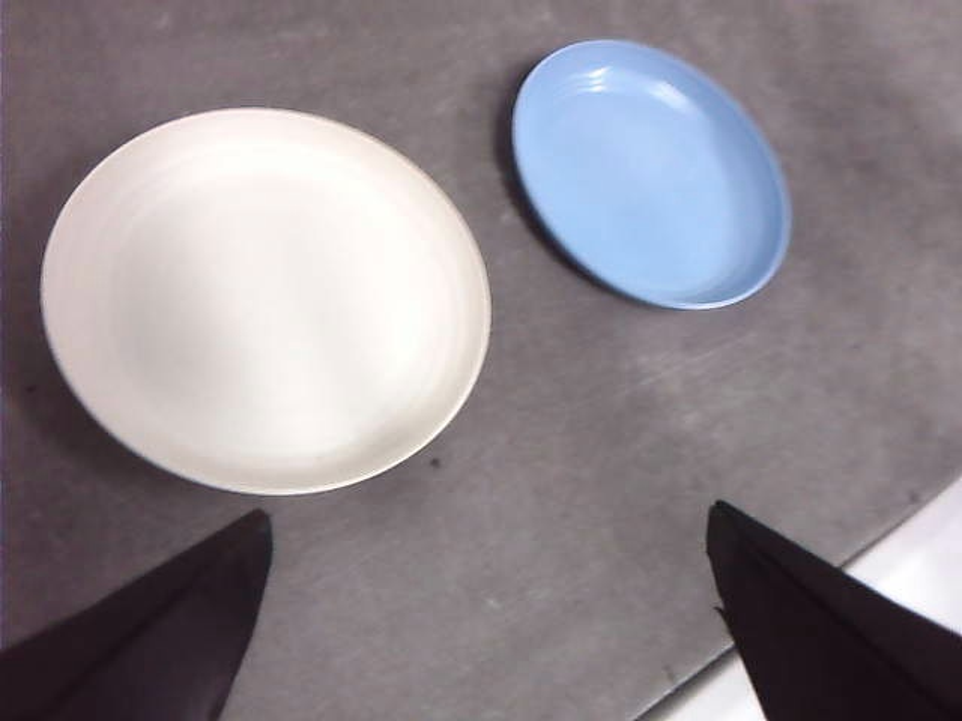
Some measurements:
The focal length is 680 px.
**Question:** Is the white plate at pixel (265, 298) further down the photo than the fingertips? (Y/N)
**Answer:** N

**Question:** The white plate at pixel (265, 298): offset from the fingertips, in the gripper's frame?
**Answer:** left 4.6 inches, down 0.8 inches and forward 9.1 inches

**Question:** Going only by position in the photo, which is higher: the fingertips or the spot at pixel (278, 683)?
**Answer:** the fingertips

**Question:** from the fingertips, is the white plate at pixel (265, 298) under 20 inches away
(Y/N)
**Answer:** Y

